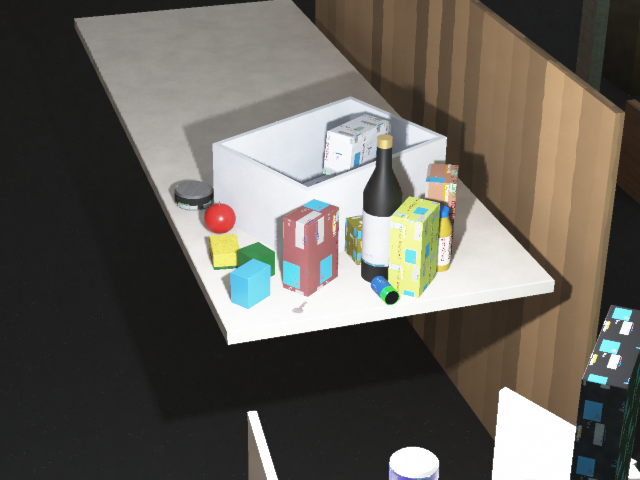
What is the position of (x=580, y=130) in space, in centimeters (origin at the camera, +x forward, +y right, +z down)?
(272.5, 51.9, -21.8)

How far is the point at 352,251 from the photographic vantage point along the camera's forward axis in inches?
109.63

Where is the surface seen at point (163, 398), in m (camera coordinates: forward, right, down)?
(3.523, -0.403, 0.408)

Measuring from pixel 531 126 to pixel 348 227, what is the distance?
0.48 m

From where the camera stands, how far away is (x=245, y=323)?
101.35 inches

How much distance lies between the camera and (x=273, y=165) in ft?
9.88

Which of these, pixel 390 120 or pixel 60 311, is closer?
pixel 390 120

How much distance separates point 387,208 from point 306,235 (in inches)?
6.56

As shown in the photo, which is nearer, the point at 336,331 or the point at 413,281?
the point at 413,281

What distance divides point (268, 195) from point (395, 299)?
35.8 centimetres

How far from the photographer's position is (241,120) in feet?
11.21

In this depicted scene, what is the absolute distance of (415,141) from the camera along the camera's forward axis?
2985mm

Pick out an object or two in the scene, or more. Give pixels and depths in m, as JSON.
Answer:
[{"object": "sponge", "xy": [224, 251], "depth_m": 2.749}]

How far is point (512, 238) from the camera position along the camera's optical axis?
288.5cm

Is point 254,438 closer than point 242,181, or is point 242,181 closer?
point 254,438

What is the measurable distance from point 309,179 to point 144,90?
693 millimetres

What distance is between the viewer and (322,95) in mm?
3568

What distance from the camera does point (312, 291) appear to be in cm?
266.9
